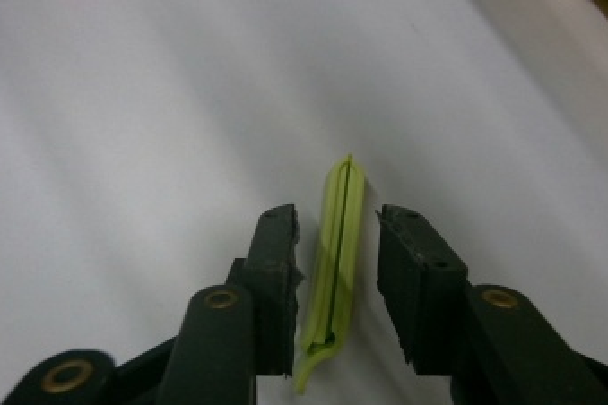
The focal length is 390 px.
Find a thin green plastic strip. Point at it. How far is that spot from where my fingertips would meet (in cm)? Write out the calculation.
Where the fingertips would meet: at (336, 237), depth ≈ 11.2 cm
Thin green plastic strip: at (323, 336), depth ≈ 10.4 cm
Forward = object depth - fingertip depth = 10.4 - 11.2 = -0.8 cm
Right of the fingertips ≈ -0.4 cm
Down from the fingertips ≈ 2.6 cm
Straight-line distance = √(forward² + right² + down²) = √((-0.8)² + (-0.4)² + 2.6²) = 2.7 cm
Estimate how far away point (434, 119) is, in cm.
13.2
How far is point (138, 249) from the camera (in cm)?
11.6
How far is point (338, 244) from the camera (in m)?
0.111
